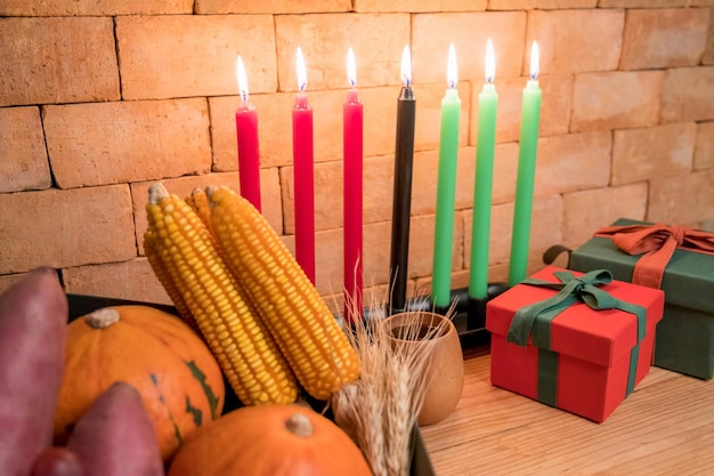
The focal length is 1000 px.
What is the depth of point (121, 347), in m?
0.767
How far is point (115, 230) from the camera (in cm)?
104.5
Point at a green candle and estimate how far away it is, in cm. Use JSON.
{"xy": [445, 190], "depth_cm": 103.2}
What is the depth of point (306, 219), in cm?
96.9
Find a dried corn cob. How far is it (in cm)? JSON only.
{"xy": [219, 303], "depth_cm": 81.4}
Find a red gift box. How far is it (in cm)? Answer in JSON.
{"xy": [575, 341], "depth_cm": 94.8}
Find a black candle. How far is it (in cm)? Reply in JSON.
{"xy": [403, 192], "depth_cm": 99.4}
